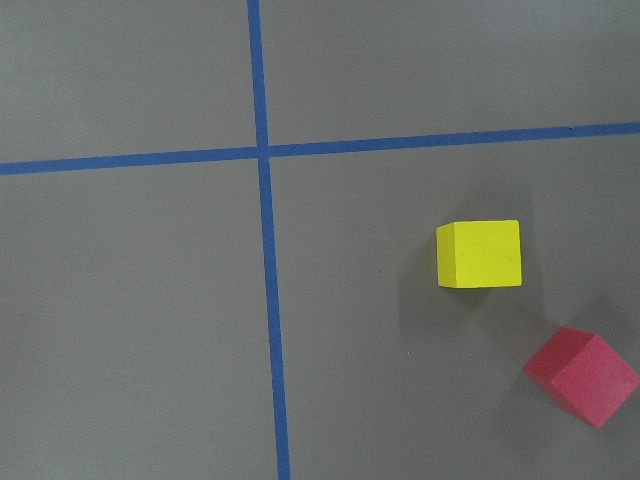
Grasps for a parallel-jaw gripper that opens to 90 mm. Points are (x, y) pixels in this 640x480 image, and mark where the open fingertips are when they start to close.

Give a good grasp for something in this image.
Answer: [[470, 206], [473, 303]]

